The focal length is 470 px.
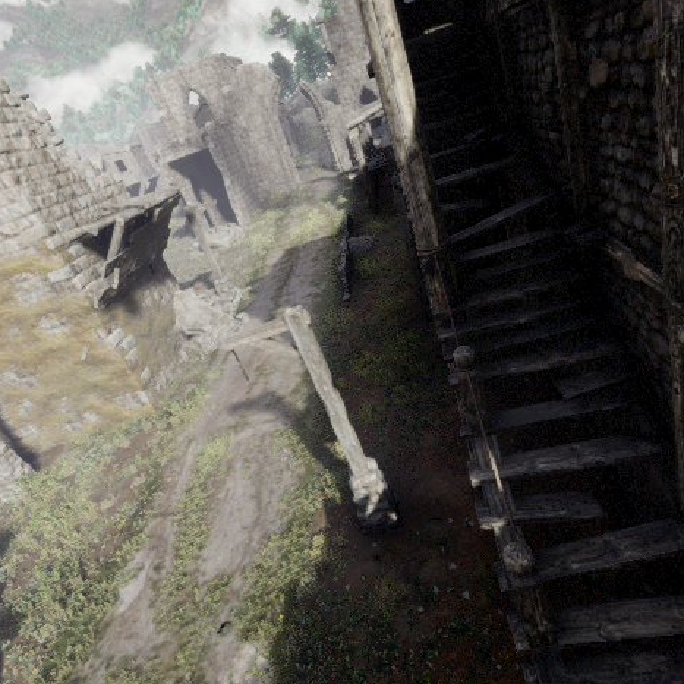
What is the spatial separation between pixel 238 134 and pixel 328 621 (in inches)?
1323

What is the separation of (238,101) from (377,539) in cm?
3305

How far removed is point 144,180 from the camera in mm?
38932

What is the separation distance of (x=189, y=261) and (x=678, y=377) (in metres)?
29.7

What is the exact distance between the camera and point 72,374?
1574 cm

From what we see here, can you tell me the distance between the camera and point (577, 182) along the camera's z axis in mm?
5757

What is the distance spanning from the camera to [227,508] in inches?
449

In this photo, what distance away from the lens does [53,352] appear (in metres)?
15.4

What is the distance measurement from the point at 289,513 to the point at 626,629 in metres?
7.00

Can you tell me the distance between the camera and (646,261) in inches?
180

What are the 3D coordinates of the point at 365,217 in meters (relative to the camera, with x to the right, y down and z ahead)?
(1.31, -6.98, 25.31)

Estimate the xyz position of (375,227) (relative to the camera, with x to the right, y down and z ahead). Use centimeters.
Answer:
(178, -606, 2398)

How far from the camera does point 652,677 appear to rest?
4.90m

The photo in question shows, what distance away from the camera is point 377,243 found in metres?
22.1

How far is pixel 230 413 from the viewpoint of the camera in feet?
48.1

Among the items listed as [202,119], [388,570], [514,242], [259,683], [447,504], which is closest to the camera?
[514,242]

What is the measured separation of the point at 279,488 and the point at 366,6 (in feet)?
32.0

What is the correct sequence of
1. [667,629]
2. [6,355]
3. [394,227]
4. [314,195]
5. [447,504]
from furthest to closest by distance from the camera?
[314,195] → [394,227] → [6,355] → [447,504] → [667,629]

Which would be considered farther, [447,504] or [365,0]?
[447,504]

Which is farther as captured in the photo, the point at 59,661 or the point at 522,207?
the point at 59,661

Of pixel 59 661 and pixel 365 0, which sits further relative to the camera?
pixel 59 661

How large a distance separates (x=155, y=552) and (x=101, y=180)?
13.0 meters

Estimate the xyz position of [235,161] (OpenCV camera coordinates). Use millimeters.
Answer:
(-7784, -13247, 33280)
